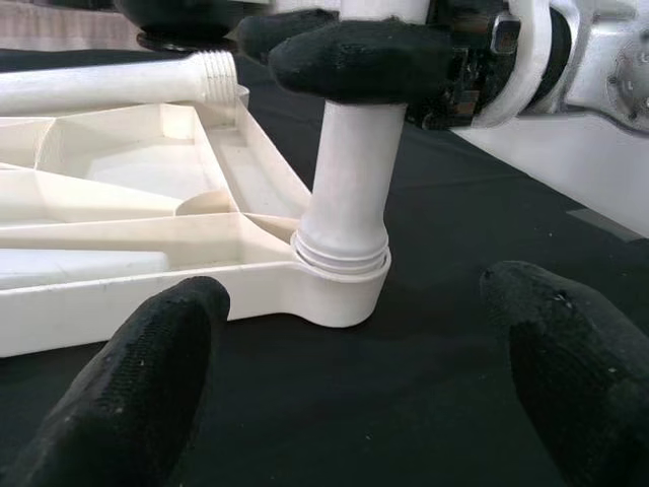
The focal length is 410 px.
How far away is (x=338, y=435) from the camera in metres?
0.178

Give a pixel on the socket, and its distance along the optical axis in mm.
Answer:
[340, 279], 212 mm

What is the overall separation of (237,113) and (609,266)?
0.369 meters

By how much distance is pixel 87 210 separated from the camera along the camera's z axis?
230 mm

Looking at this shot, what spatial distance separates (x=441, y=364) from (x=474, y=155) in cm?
37.9

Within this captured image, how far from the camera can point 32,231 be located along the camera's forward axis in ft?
0.650

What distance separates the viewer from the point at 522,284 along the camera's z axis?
3.33 inches

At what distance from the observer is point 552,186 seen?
0.476 m

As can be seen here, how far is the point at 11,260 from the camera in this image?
18.2 cm

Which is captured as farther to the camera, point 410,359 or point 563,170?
point 563,170

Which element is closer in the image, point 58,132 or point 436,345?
point 436,345

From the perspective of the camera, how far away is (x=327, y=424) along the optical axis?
0.598 ft

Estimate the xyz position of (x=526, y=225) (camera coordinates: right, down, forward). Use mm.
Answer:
(182, -19, 384)

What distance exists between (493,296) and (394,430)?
4.47 inches

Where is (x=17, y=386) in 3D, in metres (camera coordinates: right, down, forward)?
(-0.130, 0.058, 0.167)

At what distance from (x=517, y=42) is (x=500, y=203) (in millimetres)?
276

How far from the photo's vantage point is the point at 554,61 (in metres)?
0.171

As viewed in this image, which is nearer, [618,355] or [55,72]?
[618,355]
